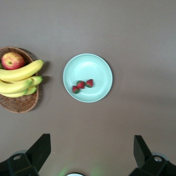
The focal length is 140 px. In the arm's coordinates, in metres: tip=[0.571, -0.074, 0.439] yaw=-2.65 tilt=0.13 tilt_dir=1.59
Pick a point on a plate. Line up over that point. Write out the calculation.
Plate: pixel (88, 68)
Going straight down, the gripper lands at: (104, 83)
Offset right in the image ≈ -0.064 m
Offset up in the image ≈ 0.064 m
Image right, in the arm's axes = (cos(yaw), sin(yaw)) = (cos(-2.65), sin(-2.65)) = (-0.882, -0.472)
Image up, in the arm's axes = (-sin(yaw), cos(yaw)) = (0.472, -0.882)
Move = offset right × image right + offset up × image up = -0.064 × (-0.882, -0.472) + 0.064 × (0.472, -0.882) = (0.087, -0.026) m
Target = tip + move = (0.571, -0.074) + (0.087, -0.026) = (0.658, -0.100) m
Distance to move = √(0.087² + (-0.026)²) = 0.091 m
Lined up to begin with (within 0.02 m)? 0.091 ≥ 0.02, so no
